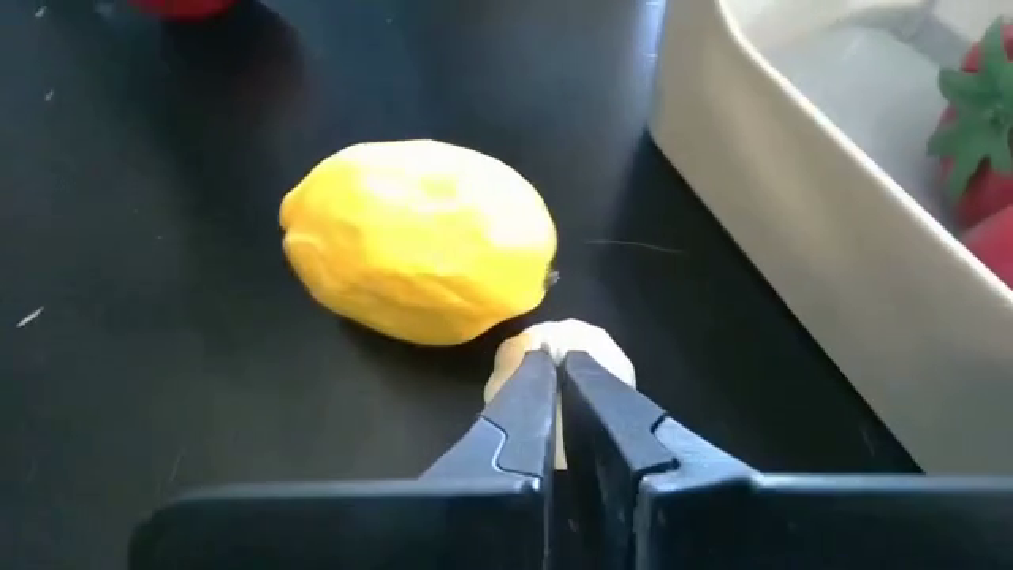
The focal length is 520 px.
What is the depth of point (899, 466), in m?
0.131
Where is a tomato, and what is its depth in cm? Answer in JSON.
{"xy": [990, 238], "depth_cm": 11.7}
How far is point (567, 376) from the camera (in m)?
0.091
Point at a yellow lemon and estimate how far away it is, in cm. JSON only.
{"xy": [420, 230], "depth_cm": 11.0}
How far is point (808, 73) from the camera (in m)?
0.193
